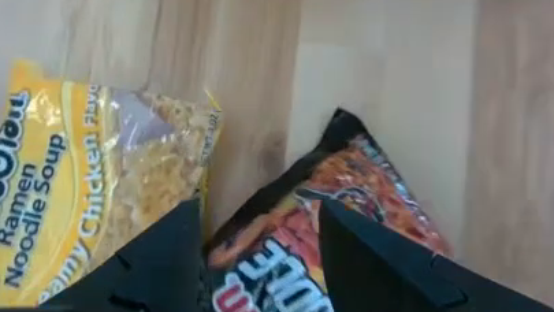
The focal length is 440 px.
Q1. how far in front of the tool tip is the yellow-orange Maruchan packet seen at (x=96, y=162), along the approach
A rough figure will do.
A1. 3 inches.

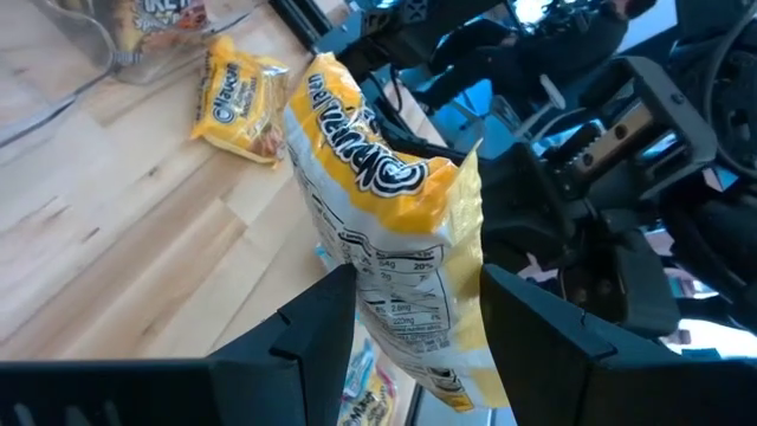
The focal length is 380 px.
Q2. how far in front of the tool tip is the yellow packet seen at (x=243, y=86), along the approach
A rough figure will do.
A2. 14 inches.

